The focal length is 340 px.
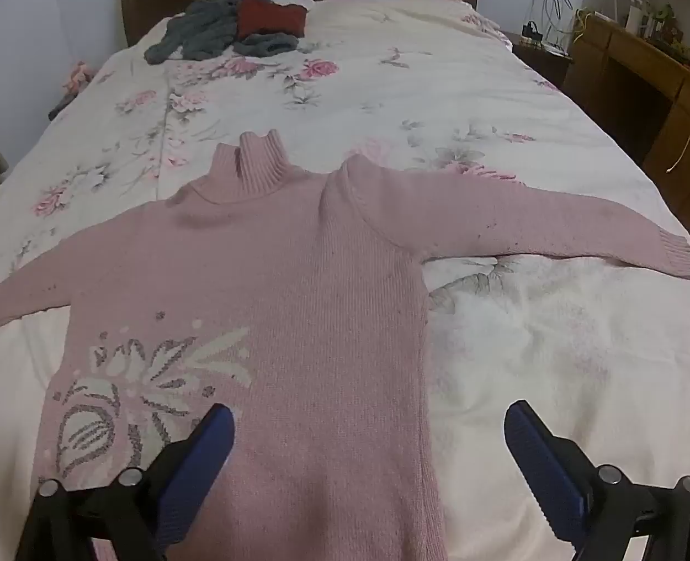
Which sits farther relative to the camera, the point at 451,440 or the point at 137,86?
the point at 137,86

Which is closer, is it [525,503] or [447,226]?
[525,503]

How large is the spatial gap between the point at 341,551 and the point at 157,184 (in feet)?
1.892

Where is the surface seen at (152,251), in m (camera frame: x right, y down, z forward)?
(-0.260, -0.043, 0.403)

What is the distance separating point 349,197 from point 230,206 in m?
0.168

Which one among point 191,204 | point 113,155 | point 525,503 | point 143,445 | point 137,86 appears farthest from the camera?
point 137,86

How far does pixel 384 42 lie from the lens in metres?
0.826

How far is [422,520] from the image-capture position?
0.185 m

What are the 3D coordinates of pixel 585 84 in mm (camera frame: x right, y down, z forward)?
(1324, -1164, 1322)

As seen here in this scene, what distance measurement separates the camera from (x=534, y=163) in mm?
445

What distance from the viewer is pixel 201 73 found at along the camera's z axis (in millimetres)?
782

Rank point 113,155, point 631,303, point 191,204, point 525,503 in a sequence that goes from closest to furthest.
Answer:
point 525,503
point 631,303
point 191,204
point 113,155

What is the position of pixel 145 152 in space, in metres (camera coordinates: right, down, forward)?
(-0.415, -0.269, 0.577)

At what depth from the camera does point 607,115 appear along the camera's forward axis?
133.6 centimetres

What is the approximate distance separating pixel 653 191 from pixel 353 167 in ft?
1.878

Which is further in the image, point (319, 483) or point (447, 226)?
point (447, 226)

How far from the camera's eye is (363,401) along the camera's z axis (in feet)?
0.843

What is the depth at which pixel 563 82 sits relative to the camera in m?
1.379

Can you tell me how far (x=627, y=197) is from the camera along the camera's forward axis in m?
0.403

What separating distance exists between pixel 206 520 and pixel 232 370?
0.447 ft

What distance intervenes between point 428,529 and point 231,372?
20.9 cm

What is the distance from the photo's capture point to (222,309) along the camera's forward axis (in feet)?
1.102

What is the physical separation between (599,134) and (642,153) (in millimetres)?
1399
